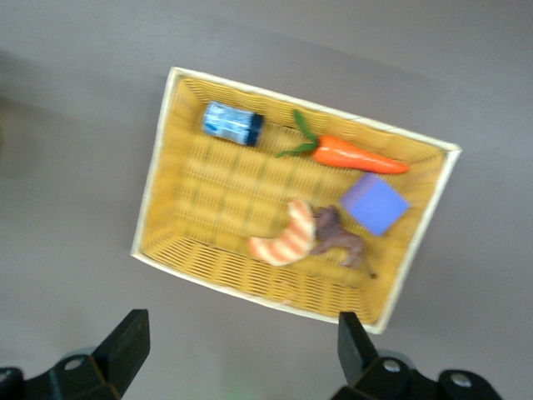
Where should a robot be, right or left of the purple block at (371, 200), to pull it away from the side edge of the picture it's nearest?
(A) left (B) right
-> (A) left
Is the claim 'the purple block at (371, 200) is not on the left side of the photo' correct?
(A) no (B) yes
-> (B) yes
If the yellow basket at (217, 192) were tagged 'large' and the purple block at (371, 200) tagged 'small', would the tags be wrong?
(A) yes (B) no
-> (B) no
